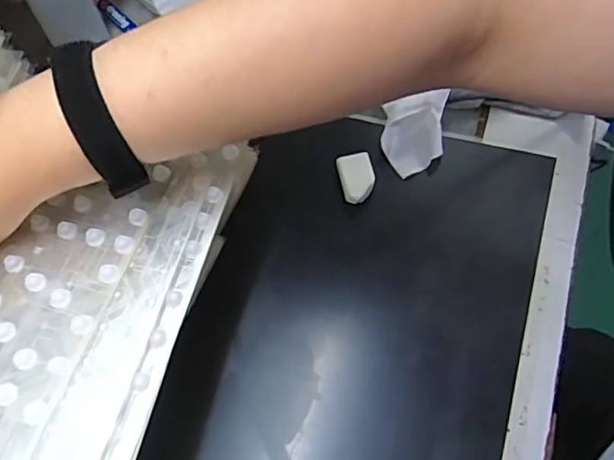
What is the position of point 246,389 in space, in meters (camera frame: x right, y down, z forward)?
(-0.039, 0.104, 0.361)

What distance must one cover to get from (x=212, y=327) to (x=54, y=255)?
0.11 meters

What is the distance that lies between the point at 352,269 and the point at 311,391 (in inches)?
3.63

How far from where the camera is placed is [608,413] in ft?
1.67

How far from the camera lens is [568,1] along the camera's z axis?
0.770 ft

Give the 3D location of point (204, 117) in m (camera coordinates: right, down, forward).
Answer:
(-0.051, -0.056, 0.277)

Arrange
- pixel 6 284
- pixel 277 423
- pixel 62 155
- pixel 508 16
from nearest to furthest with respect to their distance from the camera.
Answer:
1. pixel 508 16
2. pixel 62 155
3. pixel 6 284
4. pixel 277 423

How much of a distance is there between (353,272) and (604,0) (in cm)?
22.9

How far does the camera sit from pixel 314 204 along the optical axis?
0.42m

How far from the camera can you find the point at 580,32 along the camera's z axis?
236 mm

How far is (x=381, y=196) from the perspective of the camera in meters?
0.43

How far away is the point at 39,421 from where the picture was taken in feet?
0.91

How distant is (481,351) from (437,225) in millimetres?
100

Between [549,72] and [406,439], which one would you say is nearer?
[549,72]

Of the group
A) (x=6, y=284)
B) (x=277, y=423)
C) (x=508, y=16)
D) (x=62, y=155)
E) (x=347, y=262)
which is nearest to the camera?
(x=508, y=16)

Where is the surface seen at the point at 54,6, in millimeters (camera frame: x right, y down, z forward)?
(-231, -204, 509)

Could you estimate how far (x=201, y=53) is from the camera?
26.2cm

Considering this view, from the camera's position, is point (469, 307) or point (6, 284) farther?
point (469, 307)

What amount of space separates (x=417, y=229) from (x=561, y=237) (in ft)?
0.33

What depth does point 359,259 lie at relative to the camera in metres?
0.41

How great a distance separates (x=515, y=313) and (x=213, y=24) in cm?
26.3

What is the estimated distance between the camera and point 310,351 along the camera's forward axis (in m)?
0.37

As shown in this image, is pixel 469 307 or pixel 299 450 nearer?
pixel 299 450
